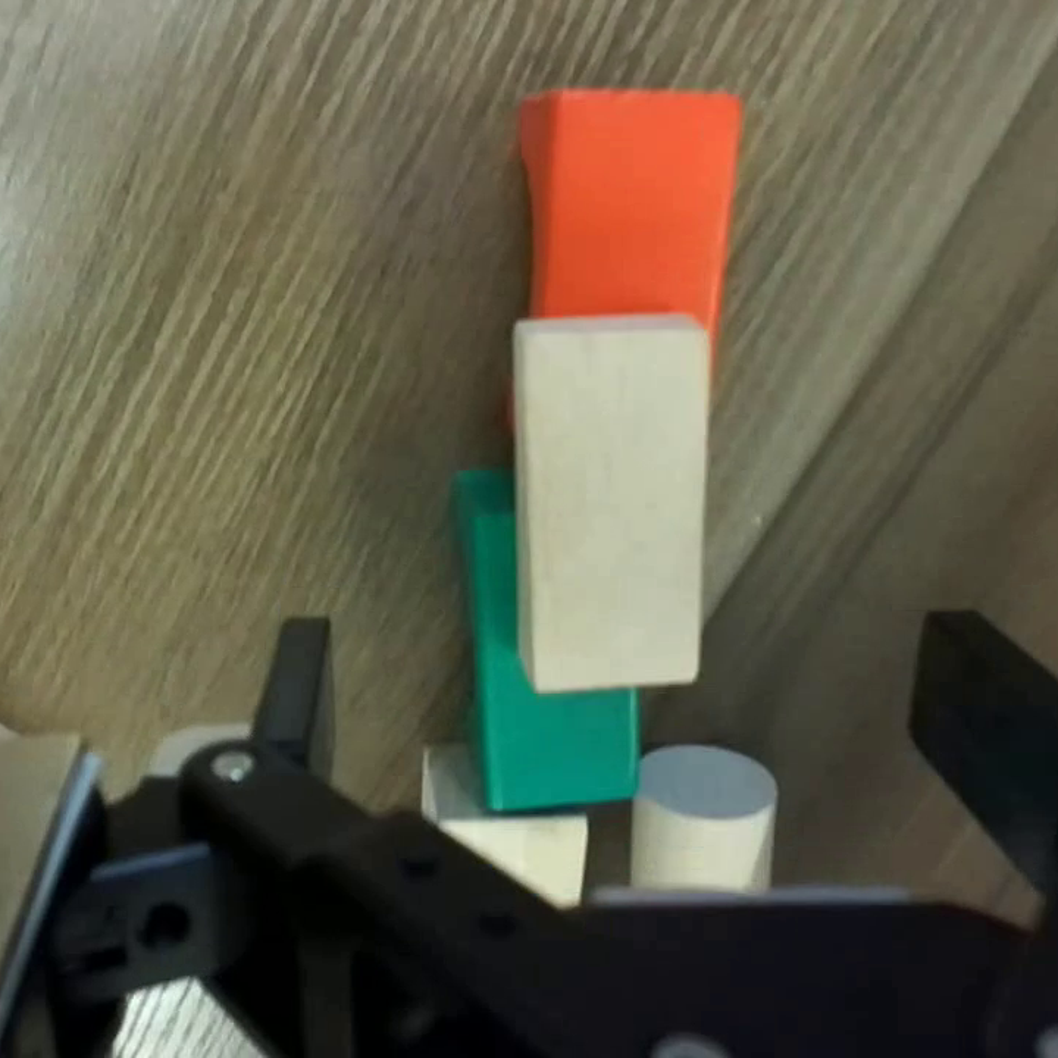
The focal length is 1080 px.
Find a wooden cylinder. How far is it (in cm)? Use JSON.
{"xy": [704, 823], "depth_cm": 21.0}
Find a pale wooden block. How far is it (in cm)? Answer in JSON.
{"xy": [616, 501], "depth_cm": 17.1}
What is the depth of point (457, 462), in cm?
21.0
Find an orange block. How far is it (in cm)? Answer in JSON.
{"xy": [635, 212], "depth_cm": 16.7}
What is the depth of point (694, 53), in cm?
19.0
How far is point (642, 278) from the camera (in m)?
0.170
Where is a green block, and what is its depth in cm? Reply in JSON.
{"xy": [556, 754], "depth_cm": 20.1}
